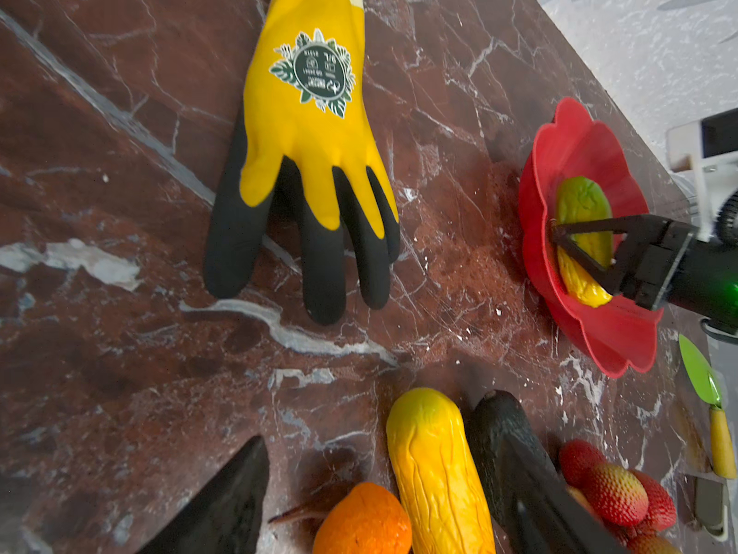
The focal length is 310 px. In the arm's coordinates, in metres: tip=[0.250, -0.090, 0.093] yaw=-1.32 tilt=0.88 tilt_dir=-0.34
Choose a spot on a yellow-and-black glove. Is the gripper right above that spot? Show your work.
Yellow-and-black glove: pixel (305, 151)
Spot straight below the gripper: (288, 412)
Error right in the picture ≈ -0.010 m (as if seen from straight overhead; perspective puts the point's pixel right of the landing spot)
Error up in the picture ≈ 0.120 m
Picture right, in the arm's axes = (cos(yaw), sin(yaw)) = (cos(-1.32), sin(-1.32)) = (0.248, -0.969)
Picture up, in the arm's axes = (-sin(yaw), cos(yaw)) = (0.969, 0.248)
Move = error right × picture right + error up × picture up = -0.010 × (0.248, -0.969) + 0.120 × (0.969, 0.248) = (0.114, 0.039) m
Goal = tip + move = (0.250, -0.090) + (0.114, 0.039) = (0.364, -0.051) m
Distance to move = √(0.114² + 0.039²) = 0.120 m
Lined up (within 0.02 m)? 0.120 ≥ 0.02, so no
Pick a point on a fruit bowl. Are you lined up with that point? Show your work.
Fruit bowl: pixel (575, 148)
Spot straight below the gripper: (288, 412)
Error right in the picture ≈ 0.291 m
Error up in the picture ≈ 0.232 m
Picture right, in the arm's axes = (cos(yaw), sin(yaw)) = (cos(-1.32), sin(-1.32)) = (0.248, -0.969)
Picture up, in the arm's axes = (-sin(yaw), cos(yaw)) = (0.969, 0.248)
Move = error right × picture right + error up × picture up = 0.291 × (0.248, -0.969) + 0.232 × (0.969, 0.248) = (0.297, -0.224) m
Goal = tip + move = (0.250, -0.090) + (0.297, -0.224) = (0.547, -0.314) m
Distance to move = √(0.297² + (-0.224)²) = 0.372 m
Lined up (within 0.02 m)? 0.372 ≥ 0.02, so no
